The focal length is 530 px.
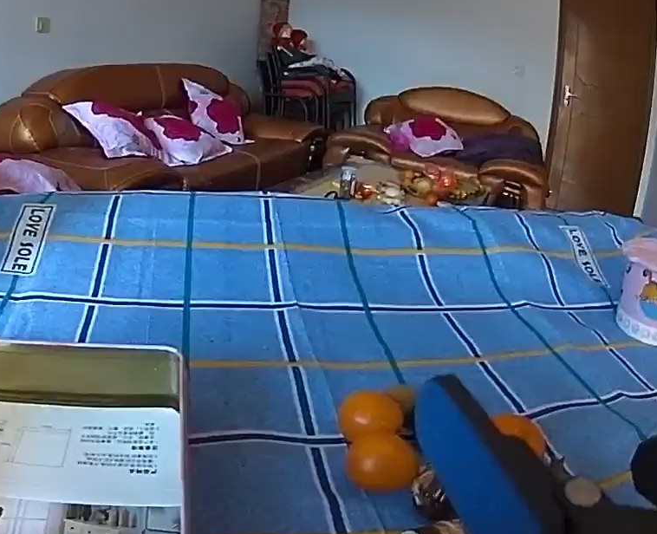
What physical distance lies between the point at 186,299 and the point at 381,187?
176.8 centimetres

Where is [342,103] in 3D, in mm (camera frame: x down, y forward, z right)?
(-1288, 4105, 147)

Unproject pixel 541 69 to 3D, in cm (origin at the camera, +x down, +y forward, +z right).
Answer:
(-150.4, 384.0, 179.7)

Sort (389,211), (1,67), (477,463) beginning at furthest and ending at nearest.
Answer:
1. (1,67)
2. (389,211)
3. (477,463)

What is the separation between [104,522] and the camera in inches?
8.62

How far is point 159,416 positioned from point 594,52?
4449 mm

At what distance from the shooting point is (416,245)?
54.4 cm

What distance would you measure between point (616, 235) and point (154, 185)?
1.875 metres

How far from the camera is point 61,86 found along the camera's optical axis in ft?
7.593

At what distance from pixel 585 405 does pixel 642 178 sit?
14.167 feet

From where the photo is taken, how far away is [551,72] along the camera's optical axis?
3820mm

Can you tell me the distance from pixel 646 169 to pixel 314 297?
436.1 centimetres

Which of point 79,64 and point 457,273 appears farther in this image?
point 79,64

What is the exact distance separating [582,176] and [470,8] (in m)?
1.613

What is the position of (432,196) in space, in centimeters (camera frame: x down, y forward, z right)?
(-26.9, 206.6, 42.0)

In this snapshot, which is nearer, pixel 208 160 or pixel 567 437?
pixel 567 437

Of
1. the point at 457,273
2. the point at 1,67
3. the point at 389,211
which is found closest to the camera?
the point at 457,273

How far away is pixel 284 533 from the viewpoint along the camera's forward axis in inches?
9.34

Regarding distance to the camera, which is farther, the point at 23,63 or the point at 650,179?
the point at 650,179

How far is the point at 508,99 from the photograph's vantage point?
3983 mm

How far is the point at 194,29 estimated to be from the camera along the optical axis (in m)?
3.491

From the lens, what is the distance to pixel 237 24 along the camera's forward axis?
13.051ft

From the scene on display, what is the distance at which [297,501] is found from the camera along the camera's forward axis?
0.258 m
